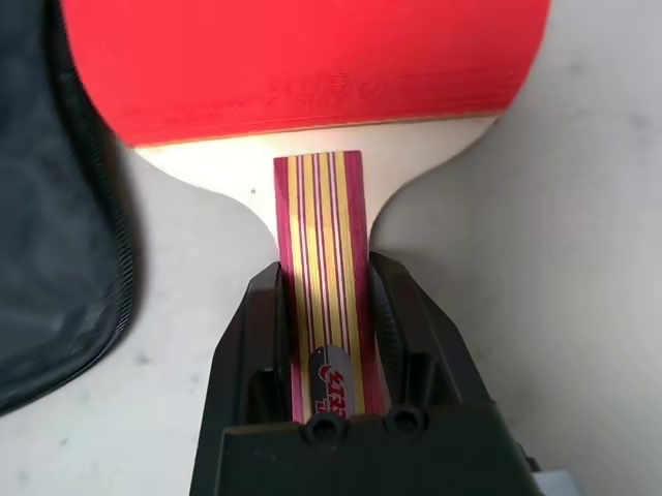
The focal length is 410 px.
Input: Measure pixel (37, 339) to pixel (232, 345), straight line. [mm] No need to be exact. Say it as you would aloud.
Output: One hundred two millimetres.
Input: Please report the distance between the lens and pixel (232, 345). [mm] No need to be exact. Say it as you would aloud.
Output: Ninety millimetres.
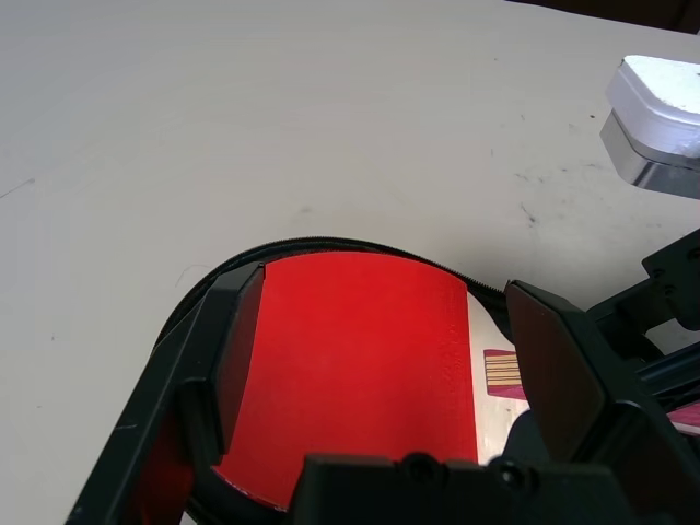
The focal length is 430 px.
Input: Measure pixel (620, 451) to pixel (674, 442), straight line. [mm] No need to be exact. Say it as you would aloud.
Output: Twelve millimetres.
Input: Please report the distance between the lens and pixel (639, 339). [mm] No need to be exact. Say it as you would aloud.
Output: Two hundred twenty-seven millimetres.
